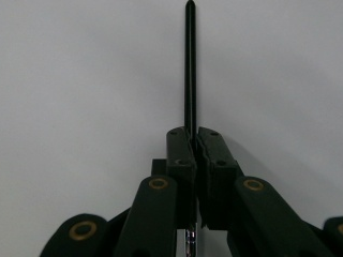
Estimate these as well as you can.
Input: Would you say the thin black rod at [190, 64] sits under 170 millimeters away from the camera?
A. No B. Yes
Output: B
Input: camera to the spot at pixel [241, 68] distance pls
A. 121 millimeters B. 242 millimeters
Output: A
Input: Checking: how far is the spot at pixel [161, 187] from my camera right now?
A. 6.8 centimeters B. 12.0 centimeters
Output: A
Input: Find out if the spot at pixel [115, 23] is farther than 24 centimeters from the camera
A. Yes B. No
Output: B
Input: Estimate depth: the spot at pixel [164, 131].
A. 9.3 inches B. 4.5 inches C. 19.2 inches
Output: B
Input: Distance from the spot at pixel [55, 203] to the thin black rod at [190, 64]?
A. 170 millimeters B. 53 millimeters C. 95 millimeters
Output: C
